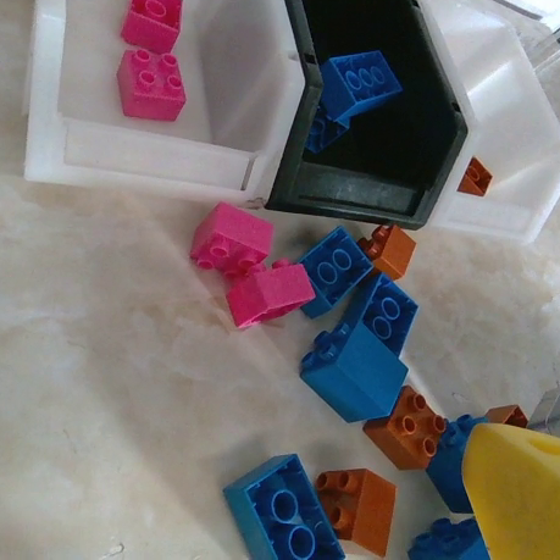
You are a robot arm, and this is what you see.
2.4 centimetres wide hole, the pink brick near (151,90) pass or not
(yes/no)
no
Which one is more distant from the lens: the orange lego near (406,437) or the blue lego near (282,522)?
It would be the orange lego.
